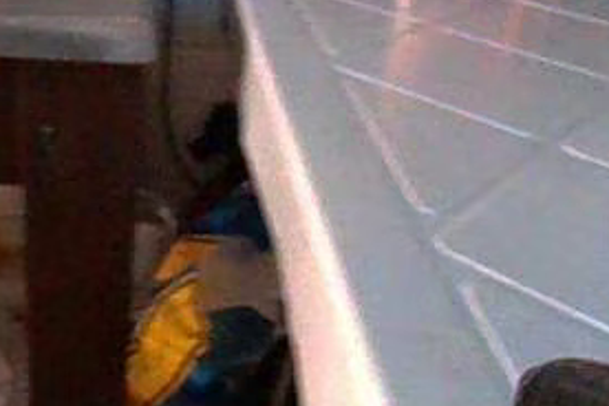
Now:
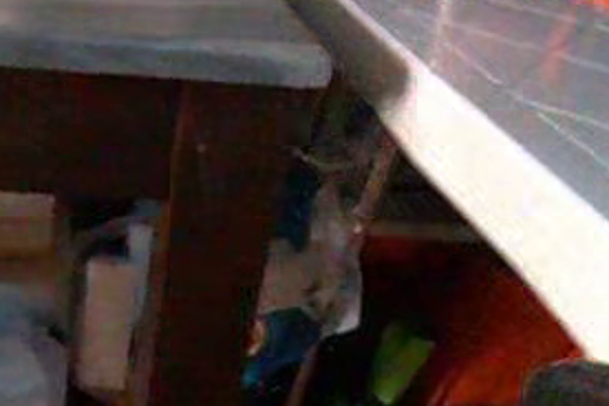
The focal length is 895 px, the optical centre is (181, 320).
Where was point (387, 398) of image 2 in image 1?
hidden
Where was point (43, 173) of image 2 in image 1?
out of view
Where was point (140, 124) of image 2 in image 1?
out of view
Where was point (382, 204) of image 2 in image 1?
hidden
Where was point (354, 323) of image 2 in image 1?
hidden
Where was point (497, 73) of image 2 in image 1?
[343, 45]
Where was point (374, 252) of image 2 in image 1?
hidden
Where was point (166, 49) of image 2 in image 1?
out of view
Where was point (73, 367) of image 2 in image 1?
hidden
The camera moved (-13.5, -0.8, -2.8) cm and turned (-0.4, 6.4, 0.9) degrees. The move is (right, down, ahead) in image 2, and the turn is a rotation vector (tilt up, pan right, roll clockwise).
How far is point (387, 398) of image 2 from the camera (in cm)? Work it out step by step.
In image 1: hidden, so can't triangulate
Estimated depth: about 97.5 cm
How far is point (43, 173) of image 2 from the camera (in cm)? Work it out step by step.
In image 1: out of view, so can't triangulate
Estimated depth: about 47.6 cm
